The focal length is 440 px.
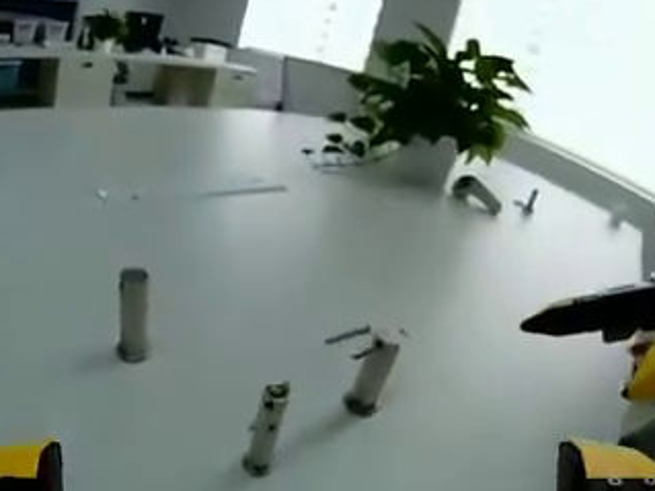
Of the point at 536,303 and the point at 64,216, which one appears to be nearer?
the point at 64,216

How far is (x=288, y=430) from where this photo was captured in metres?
0.259

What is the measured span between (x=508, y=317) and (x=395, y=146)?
556 millimetres

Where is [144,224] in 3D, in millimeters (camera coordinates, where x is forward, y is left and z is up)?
(453, 202, 24)

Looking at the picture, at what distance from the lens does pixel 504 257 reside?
2.220ft

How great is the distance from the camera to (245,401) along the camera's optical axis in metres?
0.272

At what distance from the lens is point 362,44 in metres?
3.122

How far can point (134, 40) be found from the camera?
3098mm

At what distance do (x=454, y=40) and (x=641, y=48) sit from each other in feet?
4.046

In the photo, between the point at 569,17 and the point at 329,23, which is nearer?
the point at 569,17

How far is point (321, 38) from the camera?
3376 mm

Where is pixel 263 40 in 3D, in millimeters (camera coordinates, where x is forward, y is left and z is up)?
(3832, 589, 1981)

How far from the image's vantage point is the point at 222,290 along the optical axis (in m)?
0.383

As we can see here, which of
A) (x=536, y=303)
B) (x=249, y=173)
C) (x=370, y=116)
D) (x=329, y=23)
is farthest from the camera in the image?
(x=329, y=23)

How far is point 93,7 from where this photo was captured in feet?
13.215

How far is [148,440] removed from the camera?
8.63 inches

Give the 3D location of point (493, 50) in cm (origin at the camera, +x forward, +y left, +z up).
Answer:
(239.0, -105.0, 121.7)

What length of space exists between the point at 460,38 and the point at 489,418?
2766mm

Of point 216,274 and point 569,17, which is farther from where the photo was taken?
point 569,17

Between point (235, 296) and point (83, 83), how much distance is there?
270.5 centimetres

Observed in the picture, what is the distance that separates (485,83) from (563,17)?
186.4 cm

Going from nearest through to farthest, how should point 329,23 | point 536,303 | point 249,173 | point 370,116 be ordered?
point 536,303 → point 249,173 → point 370,116 → point 329,23

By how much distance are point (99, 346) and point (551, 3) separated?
2.812 metres
